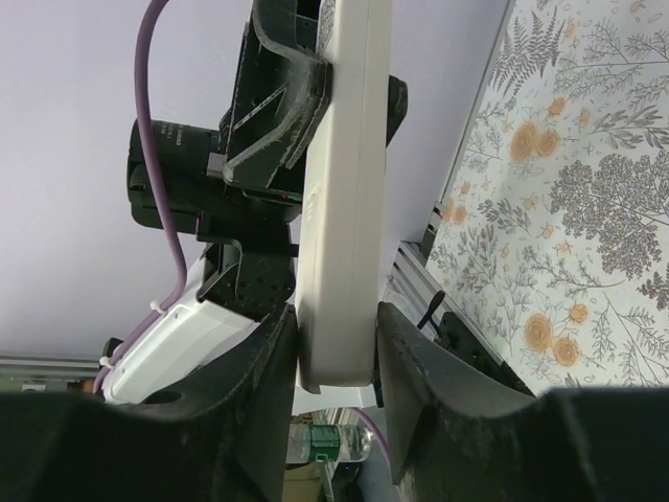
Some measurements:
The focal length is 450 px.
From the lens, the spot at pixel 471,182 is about 61 cm away.
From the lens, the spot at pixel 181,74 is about 62 cm away.
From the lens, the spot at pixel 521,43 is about 55 cm away.
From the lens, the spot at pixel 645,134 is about 37 cm away.
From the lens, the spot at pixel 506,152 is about 55 cm away.
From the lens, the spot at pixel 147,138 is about 26 cm away.
